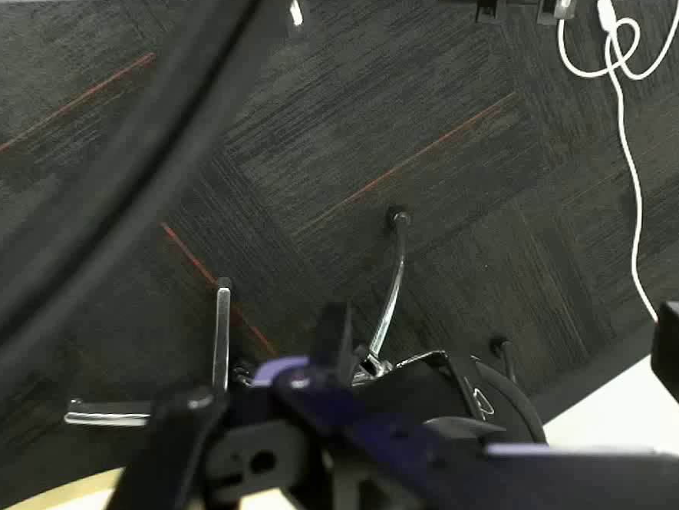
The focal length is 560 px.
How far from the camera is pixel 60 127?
109.8 cm

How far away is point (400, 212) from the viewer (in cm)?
128.2

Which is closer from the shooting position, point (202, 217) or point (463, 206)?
point (202, 217)

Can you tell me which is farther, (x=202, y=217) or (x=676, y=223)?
(x=676, y=223)

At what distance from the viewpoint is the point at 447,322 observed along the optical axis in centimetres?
145.3

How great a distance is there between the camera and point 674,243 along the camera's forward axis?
4.961ft

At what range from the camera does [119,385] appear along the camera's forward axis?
1334mm

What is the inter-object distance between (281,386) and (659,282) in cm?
172.2

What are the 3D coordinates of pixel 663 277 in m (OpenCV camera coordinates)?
(0.940, 0.066, 1.553)

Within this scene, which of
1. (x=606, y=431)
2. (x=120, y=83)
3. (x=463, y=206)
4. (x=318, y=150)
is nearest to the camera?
(x=120, y=83)

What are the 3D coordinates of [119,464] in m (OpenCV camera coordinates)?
(-0.526, 0.505, 1.413)

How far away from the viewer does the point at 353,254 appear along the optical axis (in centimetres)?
132.1

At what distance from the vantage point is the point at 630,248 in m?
1.485

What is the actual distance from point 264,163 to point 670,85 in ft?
3.281

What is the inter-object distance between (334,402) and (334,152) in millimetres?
1137

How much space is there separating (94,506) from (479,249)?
3.410 ft

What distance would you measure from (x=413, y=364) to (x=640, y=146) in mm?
897

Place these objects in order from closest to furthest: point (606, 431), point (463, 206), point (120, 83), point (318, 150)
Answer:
point (120, 83), point (318, 150), point (463, 206), point (606, 431)

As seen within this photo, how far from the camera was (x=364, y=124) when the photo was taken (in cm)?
120.7

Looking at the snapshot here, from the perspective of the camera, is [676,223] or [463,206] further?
[676,223]

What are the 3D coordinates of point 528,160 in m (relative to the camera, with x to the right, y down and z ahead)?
(0.453, -0.228, 1.316)

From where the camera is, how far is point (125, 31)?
105.2cm

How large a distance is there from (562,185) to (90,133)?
3.459 ft
